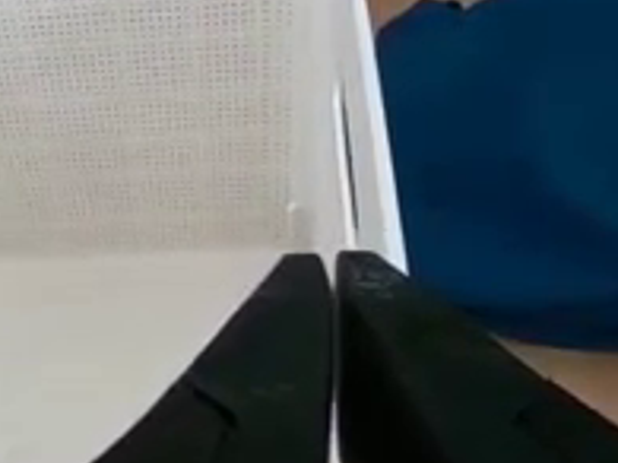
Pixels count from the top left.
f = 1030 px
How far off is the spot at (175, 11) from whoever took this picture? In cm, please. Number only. 40.4
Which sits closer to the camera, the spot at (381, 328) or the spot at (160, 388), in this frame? spot at (381, 328)
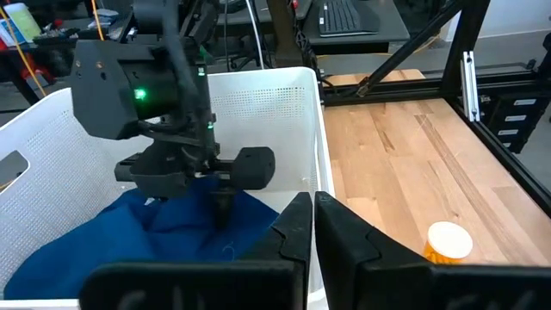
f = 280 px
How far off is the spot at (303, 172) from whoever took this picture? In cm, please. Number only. 46.3
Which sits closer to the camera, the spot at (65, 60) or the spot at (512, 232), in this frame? spot at (512, 232)
